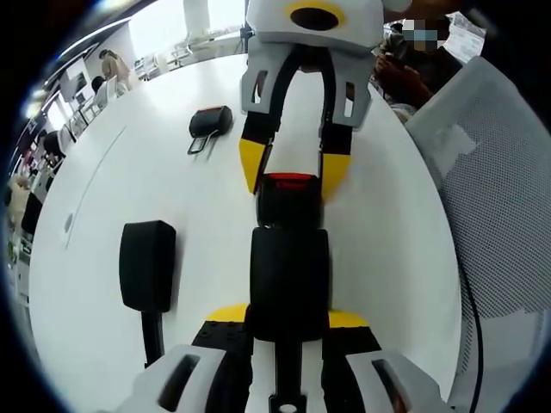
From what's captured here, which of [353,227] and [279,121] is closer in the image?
[279,121]

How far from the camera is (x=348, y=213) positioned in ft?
0.509

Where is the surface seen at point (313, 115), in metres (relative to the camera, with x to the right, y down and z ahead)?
(0.042, -0.147, 0.221)

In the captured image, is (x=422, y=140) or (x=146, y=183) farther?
(x=422, y=140)

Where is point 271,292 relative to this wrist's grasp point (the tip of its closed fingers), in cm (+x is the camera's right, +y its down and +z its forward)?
(-1.1, -1.6, -1.4)

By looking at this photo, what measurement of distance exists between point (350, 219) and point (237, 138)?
15.7 centimetres

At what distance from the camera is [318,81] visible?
0.936 feet

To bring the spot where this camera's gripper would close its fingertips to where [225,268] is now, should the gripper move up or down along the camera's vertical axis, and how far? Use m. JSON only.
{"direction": "up", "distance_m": 0.021}

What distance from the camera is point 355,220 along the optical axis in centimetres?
15.3

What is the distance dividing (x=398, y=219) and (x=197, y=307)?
0.638ft

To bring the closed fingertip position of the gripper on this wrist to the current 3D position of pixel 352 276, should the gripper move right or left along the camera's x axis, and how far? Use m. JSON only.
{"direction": "right", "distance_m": 0.051}

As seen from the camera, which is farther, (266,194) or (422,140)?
(422,140)

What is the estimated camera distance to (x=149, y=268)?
0.345 feet

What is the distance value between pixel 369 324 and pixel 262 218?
11.9 centimetres

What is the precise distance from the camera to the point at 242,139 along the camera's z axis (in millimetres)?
132

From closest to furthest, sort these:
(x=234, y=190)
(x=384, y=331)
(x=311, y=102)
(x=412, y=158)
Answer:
(x=384, y=331), (x=234, y=190), (x=412, y=158), (x=311, y=102)

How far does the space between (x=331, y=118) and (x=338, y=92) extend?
0.022m

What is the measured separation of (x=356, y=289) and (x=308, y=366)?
0.071 m

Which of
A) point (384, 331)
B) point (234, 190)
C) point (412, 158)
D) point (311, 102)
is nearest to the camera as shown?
point (384, 331)

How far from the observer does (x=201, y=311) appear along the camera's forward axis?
0.387 feet

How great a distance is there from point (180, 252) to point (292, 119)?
20.7cm

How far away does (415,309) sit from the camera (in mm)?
116

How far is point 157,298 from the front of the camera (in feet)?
0.342

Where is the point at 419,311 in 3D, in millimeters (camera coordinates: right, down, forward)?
(122, 81, 115)

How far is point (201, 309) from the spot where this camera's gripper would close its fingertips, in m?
0.067

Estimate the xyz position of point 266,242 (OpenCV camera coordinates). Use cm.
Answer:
(-1.1, 1.3, 11.4)

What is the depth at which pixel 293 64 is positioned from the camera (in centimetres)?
10.1
